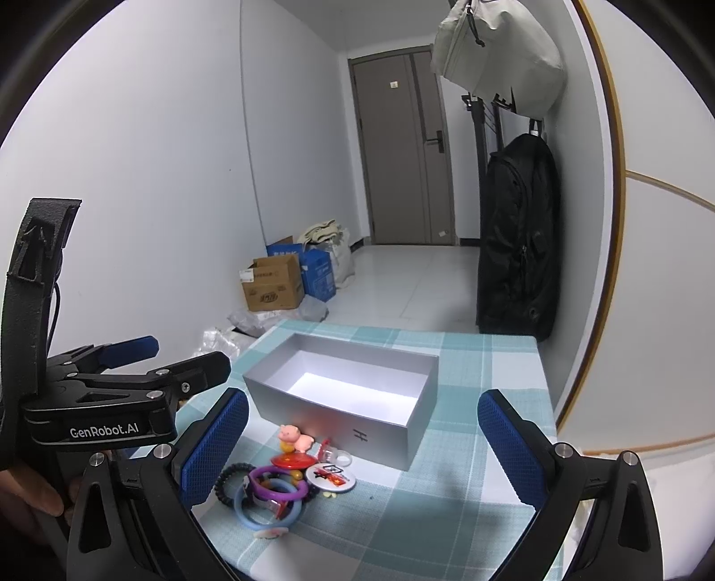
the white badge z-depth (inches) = 7.7
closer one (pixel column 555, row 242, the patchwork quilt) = Patchwork quilt not visible
